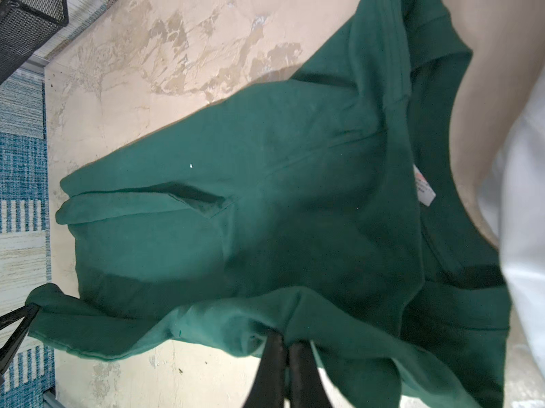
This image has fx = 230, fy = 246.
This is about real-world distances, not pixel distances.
the spot at (65, 348) → the spot at (526, 283) length: 0.479 m
measured depth of the spot at (526, 283): 0.107 m
the spot at (373, 53) depth: 0.159 m
the spot at (58, 364)-the spot at (65, 348) closer to camera: The spot at (65, 348)
est. distance the spot at (58, 364) to the spot at (257, 127): 0.681 m
